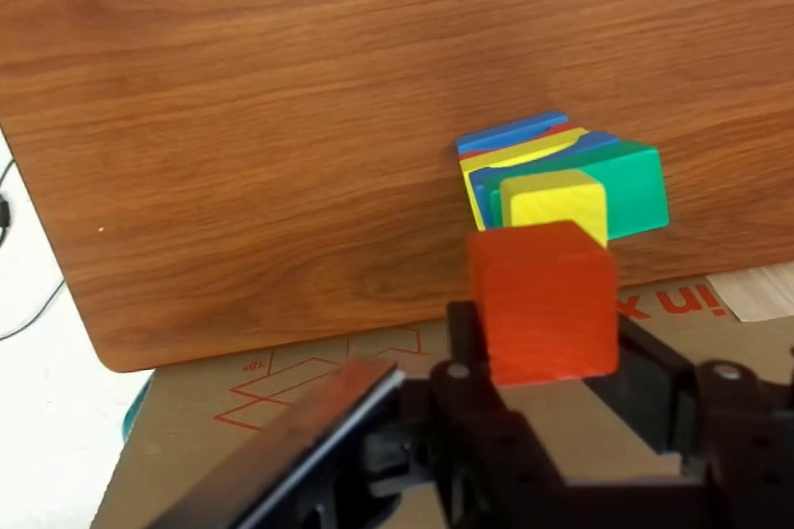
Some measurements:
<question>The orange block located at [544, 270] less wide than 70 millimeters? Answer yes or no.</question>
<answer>Yes</answer>
